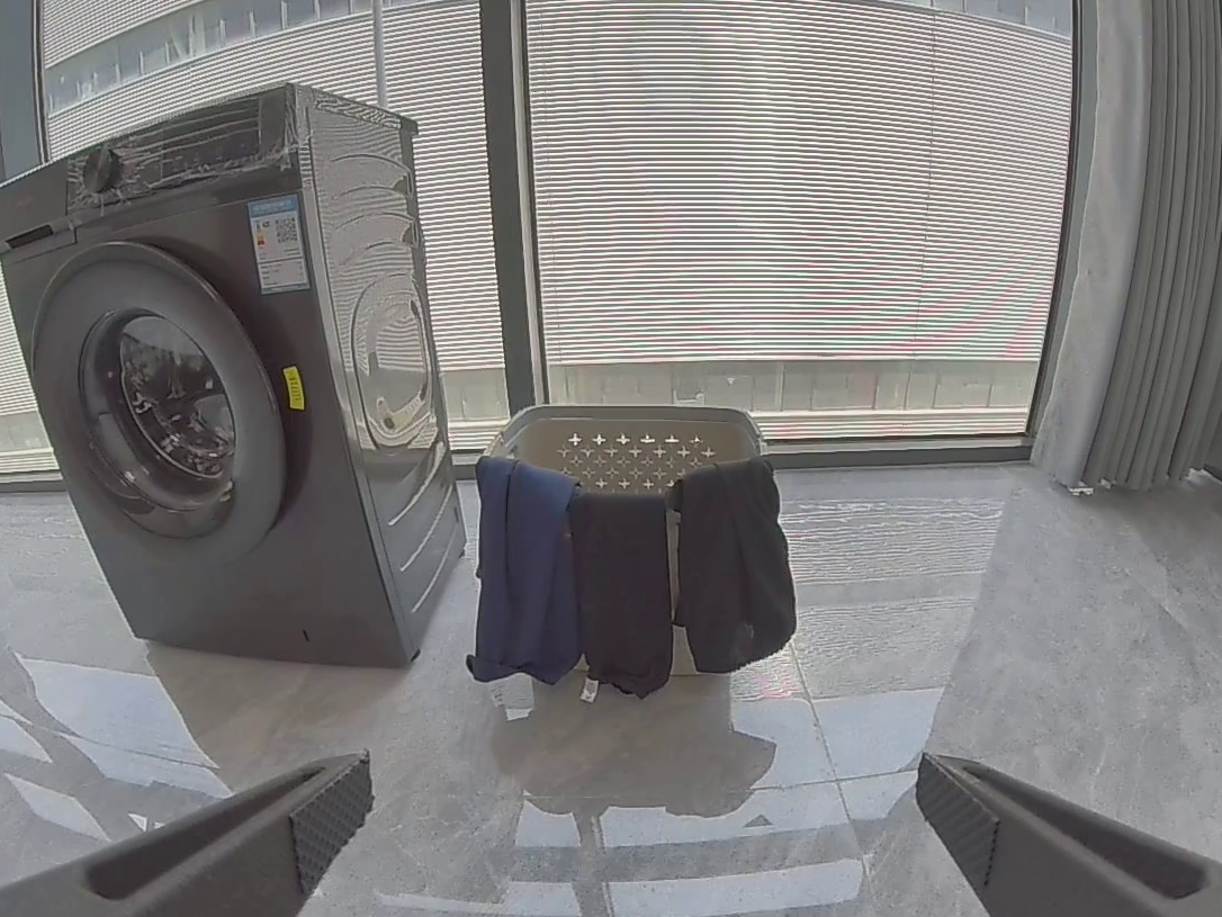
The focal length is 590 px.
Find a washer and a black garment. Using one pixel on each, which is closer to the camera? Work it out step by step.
Washer: pixel (218, 272), depth ≈ 59.6 cm
Black garment: pixel (623, 585), depth ≈ 73.9 cm
Compare the depths: 59.6 < 73.9
Answer: washer
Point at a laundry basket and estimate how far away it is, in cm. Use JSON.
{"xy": [609, 447], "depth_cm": 95.8}
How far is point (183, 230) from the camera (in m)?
0.57
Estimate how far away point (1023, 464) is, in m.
1.49
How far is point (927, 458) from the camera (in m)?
1.50
